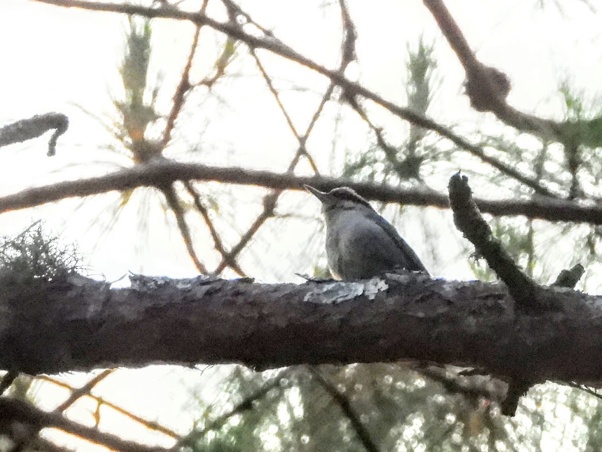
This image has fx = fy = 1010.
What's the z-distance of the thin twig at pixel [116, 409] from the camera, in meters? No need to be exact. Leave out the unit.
0.73
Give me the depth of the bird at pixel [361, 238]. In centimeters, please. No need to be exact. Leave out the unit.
79
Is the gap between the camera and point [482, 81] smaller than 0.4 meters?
no
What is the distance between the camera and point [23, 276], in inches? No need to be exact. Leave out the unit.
25
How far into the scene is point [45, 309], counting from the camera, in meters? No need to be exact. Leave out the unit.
0.63
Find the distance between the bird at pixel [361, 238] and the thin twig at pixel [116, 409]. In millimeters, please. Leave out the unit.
226
